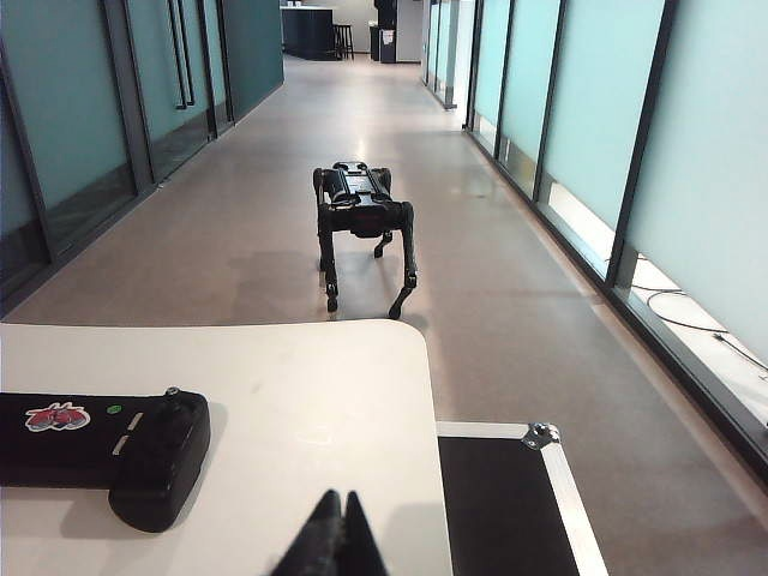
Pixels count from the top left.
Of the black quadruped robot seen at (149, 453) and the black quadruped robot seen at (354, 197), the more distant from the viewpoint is the black quadruped robot seen at (354, 197).
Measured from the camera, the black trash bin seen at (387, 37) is seven thousand millimetres away.
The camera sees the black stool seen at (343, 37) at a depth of seven thousand one hundred fifteen millimetres.
